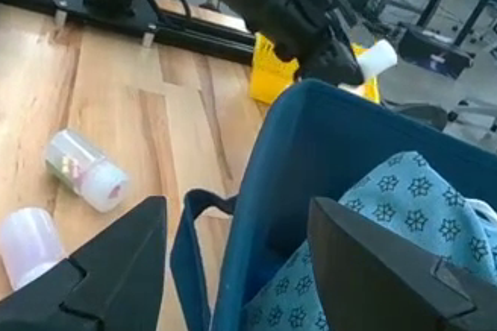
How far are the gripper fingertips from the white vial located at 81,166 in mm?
253 millimetres
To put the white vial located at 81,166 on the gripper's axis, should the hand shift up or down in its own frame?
down
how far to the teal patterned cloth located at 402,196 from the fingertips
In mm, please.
139 millimetres
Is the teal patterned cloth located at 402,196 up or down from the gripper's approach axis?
down
